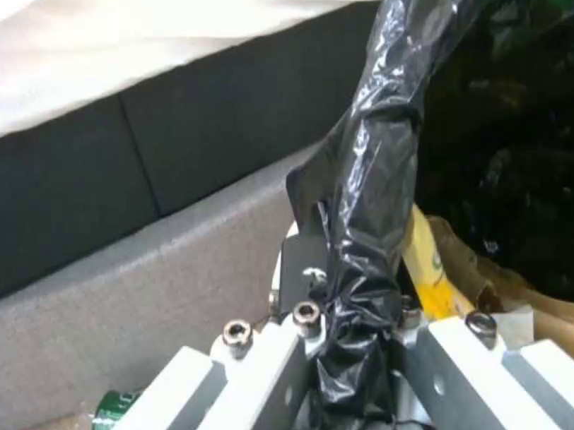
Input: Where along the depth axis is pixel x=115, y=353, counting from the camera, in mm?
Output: Approx. 459 millimetres
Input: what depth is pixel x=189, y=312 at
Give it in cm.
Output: Approx. 47.2 centimetres
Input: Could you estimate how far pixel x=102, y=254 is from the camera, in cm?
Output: Approx. 41.0 centimetres
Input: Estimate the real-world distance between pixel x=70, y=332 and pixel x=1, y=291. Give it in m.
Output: Approx. 0.079 metres
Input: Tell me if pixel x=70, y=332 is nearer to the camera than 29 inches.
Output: Yes
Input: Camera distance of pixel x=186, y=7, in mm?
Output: Approx. 316 millimetres
